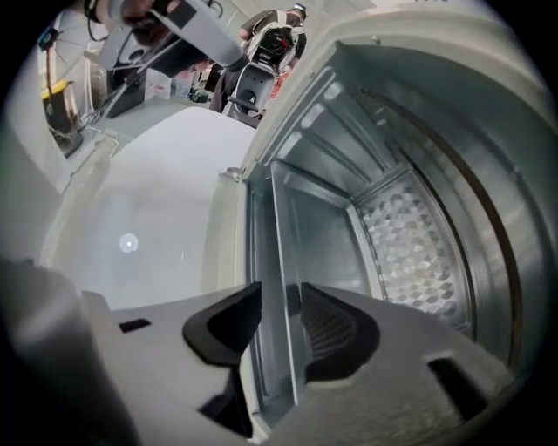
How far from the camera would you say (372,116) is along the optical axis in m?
0.12

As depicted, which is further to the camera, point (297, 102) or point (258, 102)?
point (258, 102)

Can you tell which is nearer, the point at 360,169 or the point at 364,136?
the point at 364,136

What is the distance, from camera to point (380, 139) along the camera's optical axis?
0.14m

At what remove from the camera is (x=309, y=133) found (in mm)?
141

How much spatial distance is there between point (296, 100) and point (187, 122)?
299 millimetres

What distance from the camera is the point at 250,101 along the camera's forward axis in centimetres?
129.0

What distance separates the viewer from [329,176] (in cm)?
20.0

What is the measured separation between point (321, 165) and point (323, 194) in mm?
51

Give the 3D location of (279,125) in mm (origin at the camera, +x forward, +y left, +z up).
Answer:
(131, 1, 106)

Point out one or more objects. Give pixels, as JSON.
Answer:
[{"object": "metal baking tray", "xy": [324, 237]}]

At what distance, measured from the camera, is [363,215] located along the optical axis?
0.25m

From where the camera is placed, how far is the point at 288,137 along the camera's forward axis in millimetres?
144

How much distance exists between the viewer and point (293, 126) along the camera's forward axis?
0.13m

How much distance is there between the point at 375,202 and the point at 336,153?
5.89 inches

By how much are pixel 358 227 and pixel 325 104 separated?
0.21 metres

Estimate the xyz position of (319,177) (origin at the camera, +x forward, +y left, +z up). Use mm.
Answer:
(198, -62, 64)

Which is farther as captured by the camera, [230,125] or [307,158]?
[230,125]
